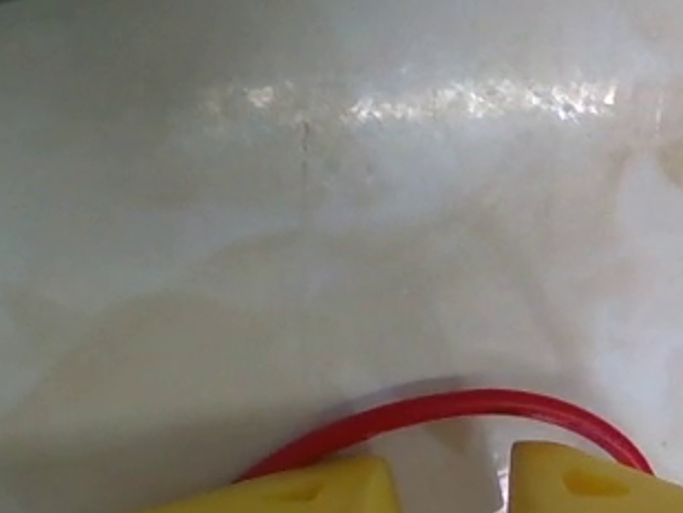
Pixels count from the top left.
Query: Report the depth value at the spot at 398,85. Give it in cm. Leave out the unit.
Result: 8.6
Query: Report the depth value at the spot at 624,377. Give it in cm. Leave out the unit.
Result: 10.1
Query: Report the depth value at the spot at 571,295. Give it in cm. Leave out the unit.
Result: 9.7
